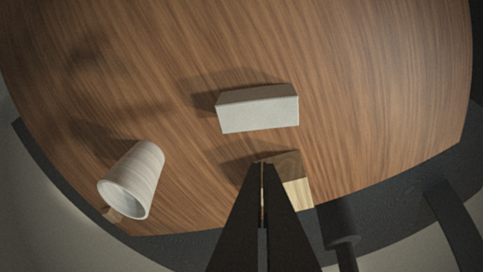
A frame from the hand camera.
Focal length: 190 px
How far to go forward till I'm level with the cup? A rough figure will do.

3 cm.

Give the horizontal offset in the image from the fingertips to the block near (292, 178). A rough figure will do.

Right by 3 cm.

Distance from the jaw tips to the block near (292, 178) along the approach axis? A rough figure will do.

5 cm.

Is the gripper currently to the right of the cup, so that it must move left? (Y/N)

Y.

